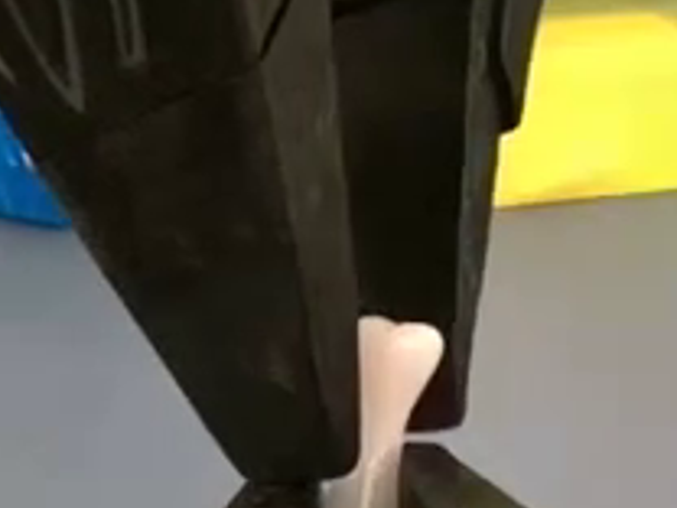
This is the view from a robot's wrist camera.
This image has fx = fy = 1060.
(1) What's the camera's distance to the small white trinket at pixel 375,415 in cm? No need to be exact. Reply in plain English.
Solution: The small white trinket at pixel 375,415 appears at a camera distance of 11 centimetres.
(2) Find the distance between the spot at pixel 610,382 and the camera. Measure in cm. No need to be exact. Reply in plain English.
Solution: The depth at the spot at pixel 610,382 is 32 centimetres.
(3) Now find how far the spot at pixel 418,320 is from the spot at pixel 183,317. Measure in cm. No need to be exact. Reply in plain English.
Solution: Measured in 3D, the distance from the spot at pixel 183,317 to the spot at pixel 418,320 is 3 centimetres.
